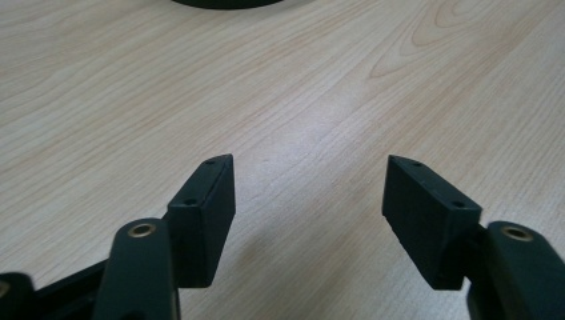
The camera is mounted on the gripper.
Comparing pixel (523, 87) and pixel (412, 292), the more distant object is pixel (523, 87).
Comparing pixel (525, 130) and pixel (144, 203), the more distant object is pixel (525, 130).
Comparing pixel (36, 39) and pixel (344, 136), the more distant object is pixel (36, 39).
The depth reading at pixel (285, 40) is 190 millimeters.
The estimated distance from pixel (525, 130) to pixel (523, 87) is 34 millimeters.
